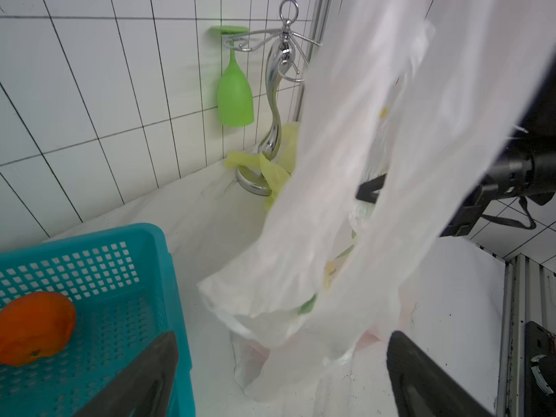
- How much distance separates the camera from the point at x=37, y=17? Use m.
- Around 0.286 m.
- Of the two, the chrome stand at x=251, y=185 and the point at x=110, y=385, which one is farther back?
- the chrome stand at x=251, y=185
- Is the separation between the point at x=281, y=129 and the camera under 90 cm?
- yes
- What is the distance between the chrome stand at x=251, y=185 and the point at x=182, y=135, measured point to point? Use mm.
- Somewhere around 186 mm.
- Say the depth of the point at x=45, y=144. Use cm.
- Looks like 35.1 cm.
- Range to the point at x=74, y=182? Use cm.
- Depth: 40.8 cm.
